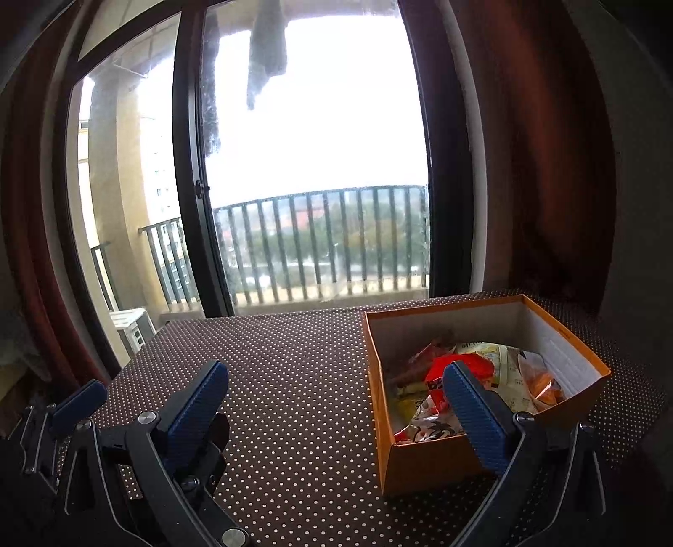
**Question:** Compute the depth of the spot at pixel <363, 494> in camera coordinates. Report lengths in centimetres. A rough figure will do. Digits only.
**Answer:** 22

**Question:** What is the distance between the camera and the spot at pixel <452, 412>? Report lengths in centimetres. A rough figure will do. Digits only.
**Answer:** 21

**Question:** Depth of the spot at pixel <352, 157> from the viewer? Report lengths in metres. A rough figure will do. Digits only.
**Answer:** 0.68

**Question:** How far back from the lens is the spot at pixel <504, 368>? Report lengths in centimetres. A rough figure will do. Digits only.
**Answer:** 25

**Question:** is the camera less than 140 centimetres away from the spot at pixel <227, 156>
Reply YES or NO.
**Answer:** YES

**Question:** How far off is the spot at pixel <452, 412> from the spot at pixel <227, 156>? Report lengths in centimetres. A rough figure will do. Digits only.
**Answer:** 81

